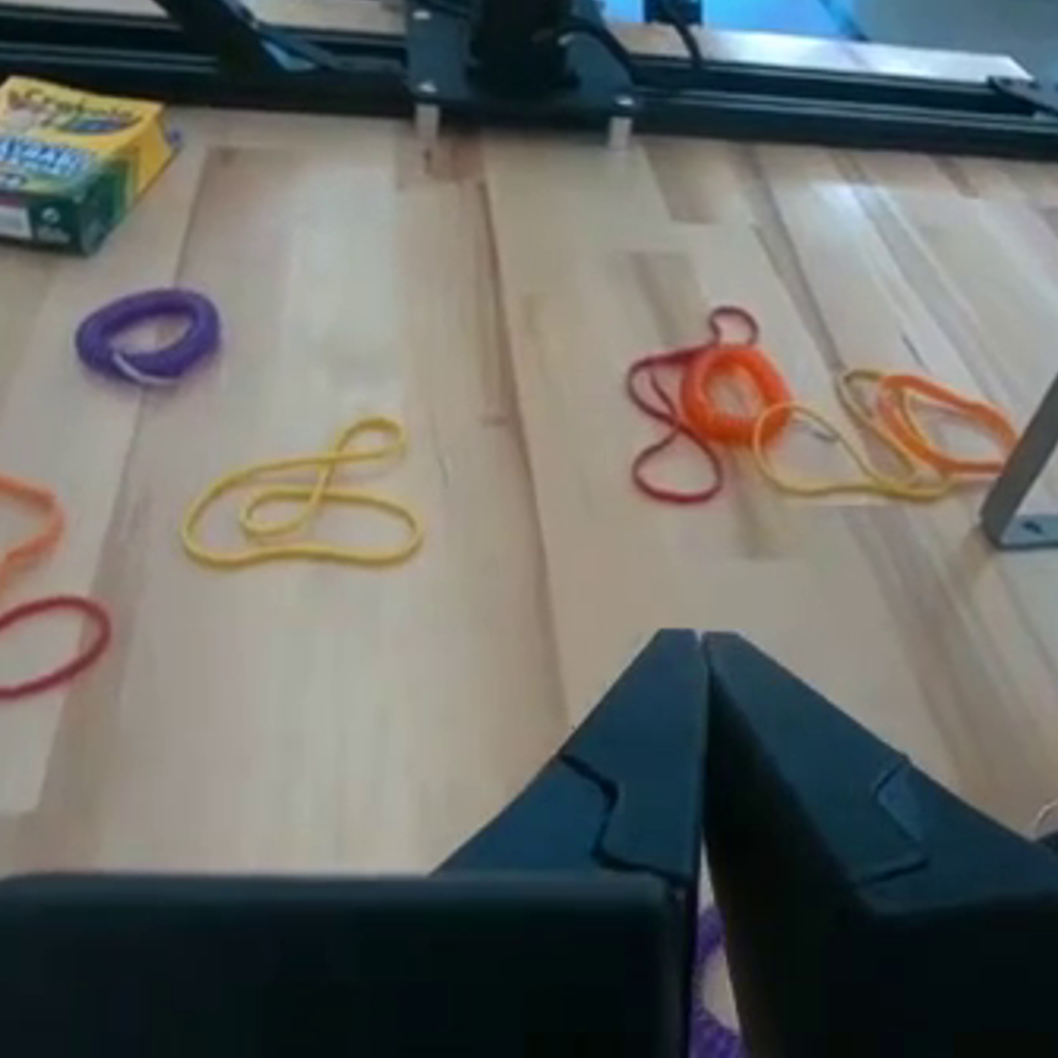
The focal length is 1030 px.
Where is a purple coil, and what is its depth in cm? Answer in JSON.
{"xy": [153, 367], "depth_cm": 37.7}
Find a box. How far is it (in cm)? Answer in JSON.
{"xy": [45, 162], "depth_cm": 43.3}
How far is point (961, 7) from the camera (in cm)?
364.0
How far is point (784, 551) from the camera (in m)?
0.362
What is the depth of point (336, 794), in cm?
27.1
